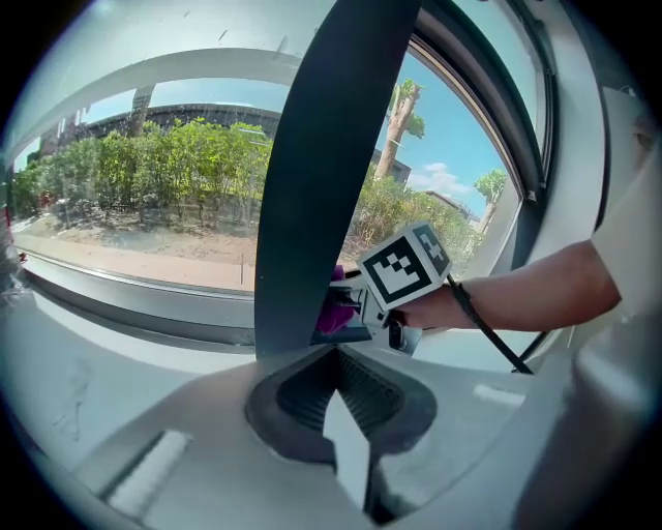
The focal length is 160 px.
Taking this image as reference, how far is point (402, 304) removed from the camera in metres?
0.177

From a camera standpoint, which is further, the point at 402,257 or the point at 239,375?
the point at 402,257

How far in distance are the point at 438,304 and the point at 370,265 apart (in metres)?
0.090

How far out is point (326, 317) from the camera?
0.250 m

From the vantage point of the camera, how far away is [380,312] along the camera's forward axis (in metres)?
0.162

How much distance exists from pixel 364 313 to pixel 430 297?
78 millimetres

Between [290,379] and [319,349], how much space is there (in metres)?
0.035

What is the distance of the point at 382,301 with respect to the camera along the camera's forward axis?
0.154 meters

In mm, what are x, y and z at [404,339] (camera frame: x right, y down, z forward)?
(100, 102, 193)

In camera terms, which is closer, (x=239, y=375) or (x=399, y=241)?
(x=239, y=375)

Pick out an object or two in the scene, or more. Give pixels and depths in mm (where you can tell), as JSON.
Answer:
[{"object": "post", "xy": [309, 175]}, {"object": "cloth", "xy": [334, 310], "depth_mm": 245}]

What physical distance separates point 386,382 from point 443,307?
0.132m

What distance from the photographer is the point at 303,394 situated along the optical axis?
0.231ft

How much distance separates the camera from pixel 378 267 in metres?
0.151

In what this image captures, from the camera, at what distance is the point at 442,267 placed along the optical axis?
0.133m

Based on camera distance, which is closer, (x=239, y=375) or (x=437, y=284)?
(x=239, y=375)

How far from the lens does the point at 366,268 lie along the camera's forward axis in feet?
0.520

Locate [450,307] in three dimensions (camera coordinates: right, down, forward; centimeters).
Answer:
(13.0, 4.7, 14.5)
